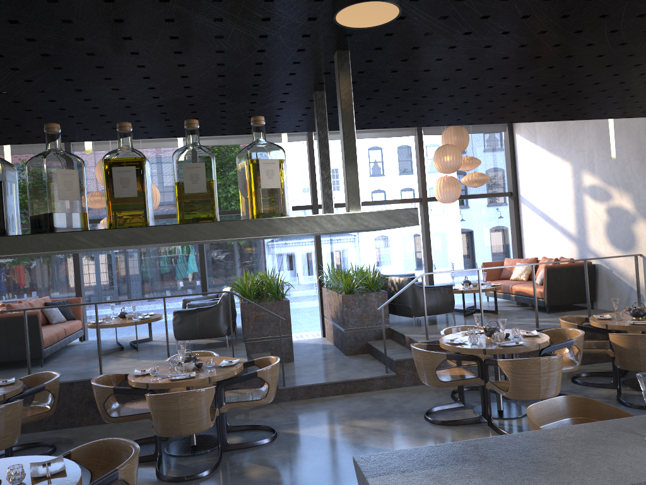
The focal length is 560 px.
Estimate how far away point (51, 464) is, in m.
3.02
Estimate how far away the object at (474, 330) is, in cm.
618.5
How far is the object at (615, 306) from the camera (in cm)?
642.6
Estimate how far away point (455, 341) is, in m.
5.70
